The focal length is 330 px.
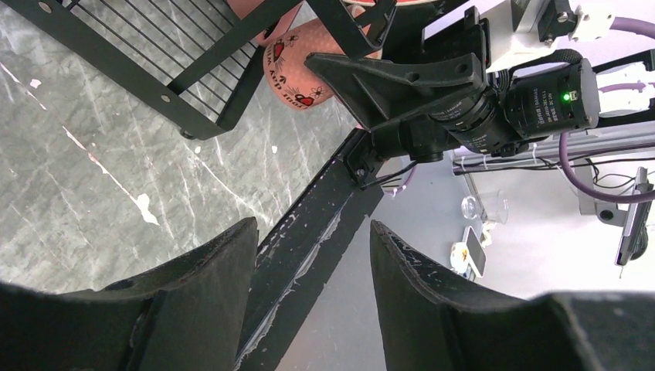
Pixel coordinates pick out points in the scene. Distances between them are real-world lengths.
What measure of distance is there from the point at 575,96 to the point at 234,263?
10.90 inches

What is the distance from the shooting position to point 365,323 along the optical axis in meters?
0.543

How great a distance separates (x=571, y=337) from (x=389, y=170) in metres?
0.611

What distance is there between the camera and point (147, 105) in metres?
0.331

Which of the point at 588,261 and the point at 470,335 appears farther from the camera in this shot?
the point at 588,261

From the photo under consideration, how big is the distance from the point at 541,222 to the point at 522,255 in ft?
0.497

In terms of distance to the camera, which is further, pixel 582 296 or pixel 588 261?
pixel 588 261

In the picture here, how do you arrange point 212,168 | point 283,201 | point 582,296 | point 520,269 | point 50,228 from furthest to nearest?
point 520,269
point 283,201
point 212,168
point 50,228
point 582,296

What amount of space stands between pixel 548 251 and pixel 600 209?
0.299 meters

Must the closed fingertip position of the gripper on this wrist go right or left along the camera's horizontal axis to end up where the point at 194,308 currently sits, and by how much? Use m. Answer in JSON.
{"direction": "left", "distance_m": 0.025}

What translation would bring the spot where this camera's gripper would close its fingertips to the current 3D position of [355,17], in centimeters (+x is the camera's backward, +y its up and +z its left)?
(-4.8, 11.9, -2.3)

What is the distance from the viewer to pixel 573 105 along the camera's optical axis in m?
0.253

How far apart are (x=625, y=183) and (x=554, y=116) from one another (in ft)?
2.094

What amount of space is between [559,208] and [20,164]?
1.090 m

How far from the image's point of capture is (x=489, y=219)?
3.223 ft

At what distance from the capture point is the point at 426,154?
519mm

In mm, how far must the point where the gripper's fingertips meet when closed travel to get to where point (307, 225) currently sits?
324

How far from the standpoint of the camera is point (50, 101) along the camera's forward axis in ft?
0.901

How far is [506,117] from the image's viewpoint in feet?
0.983

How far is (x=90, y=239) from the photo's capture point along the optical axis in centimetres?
28.6

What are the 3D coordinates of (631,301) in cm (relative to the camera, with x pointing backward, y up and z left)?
(-3.3, -1.2, -3.1)

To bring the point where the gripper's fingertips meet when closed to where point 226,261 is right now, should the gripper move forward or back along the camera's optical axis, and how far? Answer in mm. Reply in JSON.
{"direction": "back", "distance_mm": 48}

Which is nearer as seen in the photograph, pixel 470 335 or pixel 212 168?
pixel 470 335

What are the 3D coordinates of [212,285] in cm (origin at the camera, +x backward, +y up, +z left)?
(-9.0, -2.6, 3.1)

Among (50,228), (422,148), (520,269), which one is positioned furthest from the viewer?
(520,269)

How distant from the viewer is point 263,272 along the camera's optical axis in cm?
41.0

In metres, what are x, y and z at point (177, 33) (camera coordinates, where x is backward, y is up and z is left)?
(-0.360, 0.167, 0.162)
